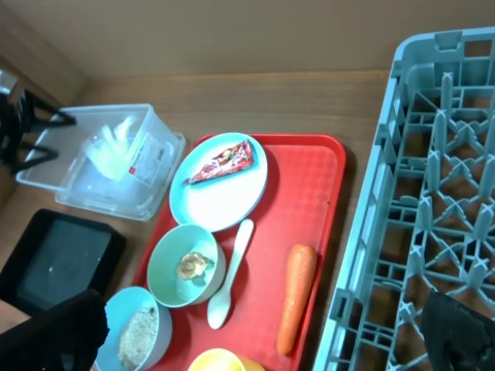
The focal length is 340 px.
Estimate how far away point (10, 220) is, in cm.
80.1
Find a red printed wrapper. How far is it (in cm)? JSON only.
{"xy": [235, 160], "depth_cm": 55.1}
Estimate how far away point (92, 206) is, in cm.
66.7
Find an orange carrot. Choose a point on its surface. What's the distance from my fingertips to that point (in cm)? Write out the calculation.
Where the fingertips would meet: pixel (262, 307), depth: about 9.5 cm
Orange carrot: pixel (301, 266), depth: about 40.7 cm
Forward = object depth - fingertip depth = 40.7 - 9.5 = 31.2 cm
Right of the fingertips: about 4.7 cm
Down from the fingertips: about 6.5 cm
Total distance = sqrt(forward^2 + right^2 + down^2) = sqrt(31.2^2 + 4.7^2 + 6.5^2) = 32.2 cm
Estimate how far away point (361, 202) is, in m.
0.341
